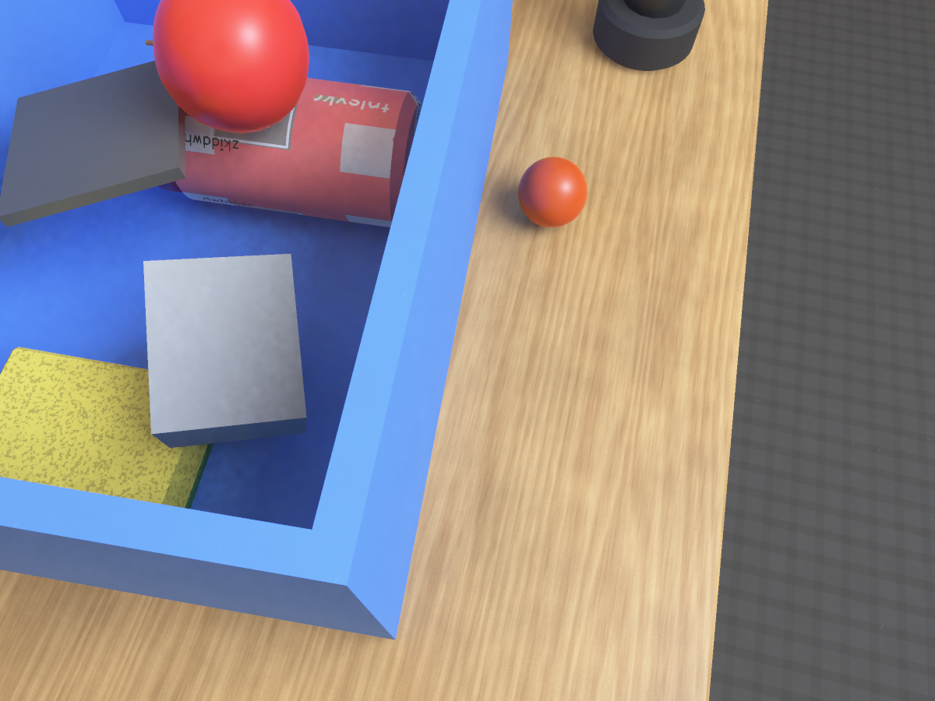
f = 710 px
Q1. distance between the sponge at (89, 431) and the block at (223, 350)? (Unit: millimeters)
A1. 92

Q2. Estimate the distance from the camera to pixel (301, 445). (Unit: millimeters)
A2. 386

Q3. Guess how far the block at (223, 350) is from the lens. (Unit: millimeters)
A3. 317

Q4. Is it more than 500 mm from the camera to the jar at (310, 156)?
A4. No

Q5. Calculate the distance from the jar at (310, 156) to pixel (397, 178). (Unit: millimeters)
A5. 49

